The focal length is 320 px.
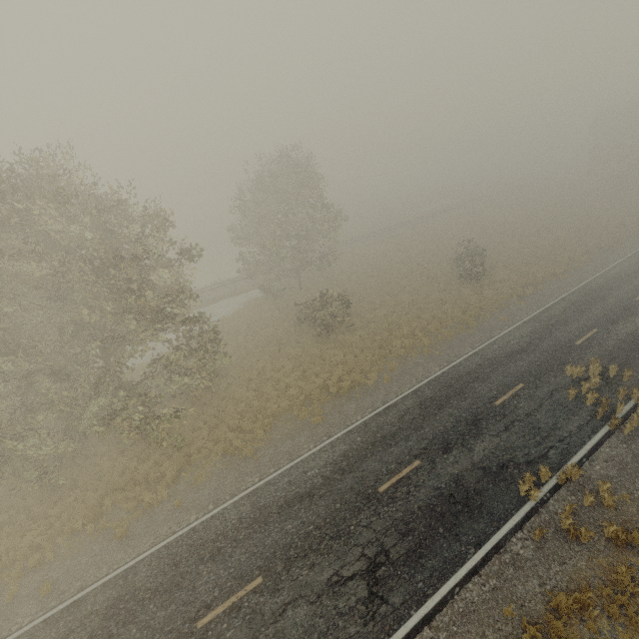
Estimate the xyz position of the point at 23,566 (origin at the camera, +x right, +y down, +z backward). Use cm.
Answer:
(-1226, 1023, -1323)

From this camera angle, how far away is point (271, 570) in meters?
11.1

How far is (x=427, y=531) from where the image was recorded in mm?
11289

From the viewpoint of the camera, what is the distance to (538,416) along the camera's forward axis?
14.7 m

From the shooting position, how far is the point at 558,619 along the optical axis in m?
8.91

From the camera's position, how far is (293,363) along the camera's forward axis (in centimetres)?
2266

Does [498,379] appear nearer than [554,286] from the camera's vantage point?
Yes

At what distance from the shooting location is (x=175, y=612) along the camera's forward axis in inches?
414

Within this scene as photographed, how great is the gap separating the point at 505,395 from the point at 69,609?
1990cm

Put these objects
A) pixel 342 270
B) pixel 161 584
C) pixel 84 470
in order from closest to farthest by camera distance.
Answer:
1. pixel 161 584
2. pixel 84 470
3. pixel 342 270

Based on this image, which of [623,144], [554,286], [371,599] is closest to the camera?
[371,599]

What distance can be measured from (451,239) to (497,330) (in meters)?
23.0

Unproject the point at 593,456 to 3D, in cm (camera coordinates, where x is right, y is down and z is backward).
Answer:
(1094, 548, -1276)

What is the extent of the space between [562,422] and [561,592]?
7.34 meters

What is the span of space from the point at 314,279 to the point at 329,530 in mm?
28052

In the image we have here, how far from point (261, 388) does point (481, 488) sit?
44.7ft

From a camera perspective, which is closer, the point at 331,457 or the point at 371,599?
the point at 371,599

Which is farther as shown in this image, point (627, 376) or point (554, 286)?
point (554, 286)

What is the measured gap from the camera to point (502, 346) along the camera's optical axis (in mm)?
19734

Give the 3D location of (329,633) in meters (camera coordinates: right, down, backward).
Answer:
(0.31, 9.21, -9.38)

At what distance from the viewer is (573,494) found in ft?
38.3
